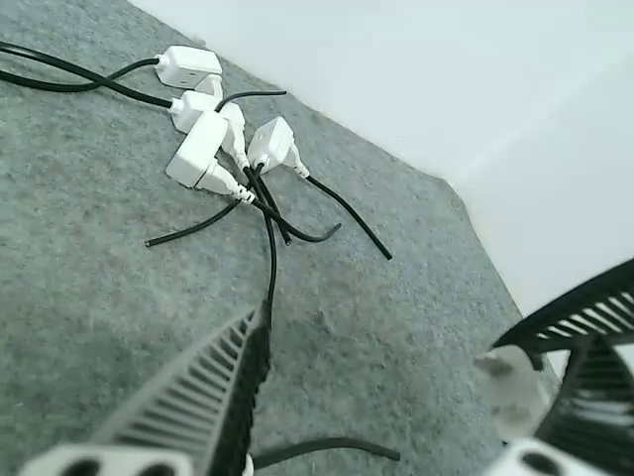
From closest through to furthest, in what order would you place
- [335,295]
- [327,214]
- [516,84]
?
[335,295]
[327,214]
[516,84]

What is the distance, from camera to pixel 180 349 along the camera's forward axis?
0.741 ft

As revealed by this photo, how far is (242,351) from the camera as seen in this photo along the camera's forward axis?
0.337 feet

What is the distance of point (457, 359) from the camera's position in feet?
1.41

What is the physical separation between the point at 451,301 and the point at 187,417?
1.485 ft

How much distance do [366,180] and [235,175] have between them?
0.726ft

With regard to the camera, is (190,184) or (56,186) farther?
(190,184)

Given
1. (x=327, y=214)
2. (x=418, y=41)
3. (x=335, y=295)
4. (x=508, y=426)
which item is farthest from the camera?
(x=418, y=41)

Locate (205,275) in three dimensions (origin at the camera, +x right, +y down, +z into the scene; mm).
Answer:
(-65, 22, 267)

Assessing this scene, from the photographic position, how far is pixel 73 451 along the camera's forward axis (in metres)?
0.07

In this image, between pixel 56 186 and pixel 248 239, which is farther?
pixel 248 239

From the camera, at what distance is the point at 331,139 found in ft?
1.75

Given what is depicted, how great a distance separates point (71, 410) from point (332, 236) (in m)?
0.26

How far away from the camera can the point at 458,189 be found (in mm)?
751

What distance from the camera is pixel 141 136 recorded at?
29.8 centimetres

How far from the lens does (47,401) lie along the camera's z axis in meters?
0.17

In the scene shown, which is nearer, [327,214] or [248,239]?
[248,239]

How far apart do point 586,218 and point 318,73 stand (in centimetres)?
40.7

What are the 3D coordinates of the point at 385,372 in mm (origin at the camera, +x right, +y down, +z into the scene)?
(54, 101, 339)

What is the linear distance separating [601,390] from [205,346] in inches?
3.26

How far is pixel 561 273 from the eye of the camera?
0.61 m

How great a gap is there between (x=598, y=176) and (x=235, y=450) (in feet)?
2.16

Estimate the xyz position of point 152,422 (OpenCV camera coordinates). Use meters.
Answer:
(-0.030, 0.034, 0.083)
